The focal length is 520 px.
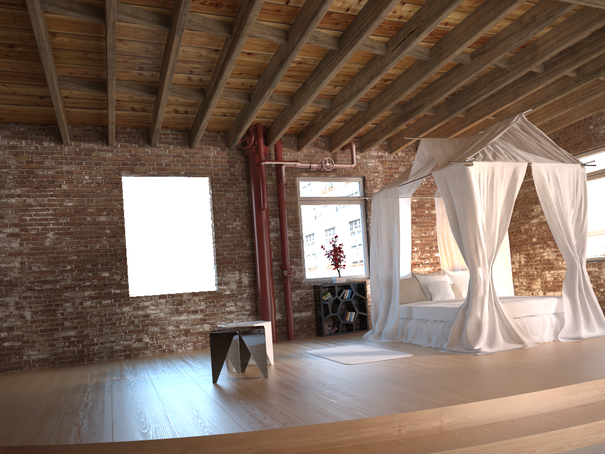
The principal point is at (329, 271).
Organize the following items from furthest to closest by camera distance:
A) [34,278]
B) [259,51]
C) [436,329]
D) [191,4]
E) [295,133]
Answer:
[295,133] → [34,278] → [436,329] → [259,51] → [191,4]

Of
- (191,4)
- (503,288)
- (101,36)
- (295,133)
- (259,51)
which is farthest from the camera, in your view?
(295,133)

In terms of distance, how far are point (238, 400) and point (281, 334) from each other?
4299 millimetres

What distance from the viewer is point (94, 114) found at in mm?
7095

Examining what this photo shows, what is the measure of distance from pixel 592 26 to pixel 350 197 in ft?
15.0

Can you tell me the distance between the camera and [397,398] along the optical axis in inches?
152

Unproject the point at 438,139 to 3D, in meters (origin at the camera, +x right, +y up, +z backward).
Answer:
(1.41, 1.72, -6.74)

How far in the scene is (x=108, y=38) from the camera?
15.7ft

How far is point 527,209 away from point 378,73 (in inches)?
192

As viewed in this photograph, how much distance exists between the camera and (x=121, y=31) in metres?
5.14

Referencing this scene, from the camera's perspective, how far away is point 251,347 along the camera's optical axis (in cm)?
502

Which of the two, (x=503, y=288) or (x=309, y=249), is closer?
(x=503, y=288)

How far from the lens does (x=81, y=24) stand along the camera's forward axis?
4.97 meters

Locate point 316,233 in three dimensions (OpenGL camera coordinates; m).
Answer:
(-0.20, 0.65, -8.88)

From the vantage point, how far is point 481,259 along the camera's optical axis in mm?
5719

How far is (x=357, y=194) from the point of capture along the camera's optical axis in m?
9.21

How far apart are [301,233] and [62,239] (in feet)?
11.7

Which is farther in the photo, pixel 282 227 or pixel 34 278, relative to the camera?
pixel 282 227

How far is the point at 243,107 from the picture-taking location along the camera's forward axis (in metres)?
7.29

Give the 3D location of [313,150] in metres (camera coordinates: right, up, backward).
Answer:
(-0.26, 2.06, -8.82)

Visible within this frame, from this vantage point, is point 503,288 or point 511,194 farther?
point 503,288

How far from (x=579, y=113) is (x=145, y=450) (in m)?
8.18

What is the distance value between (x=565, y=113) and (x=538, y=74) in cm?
213
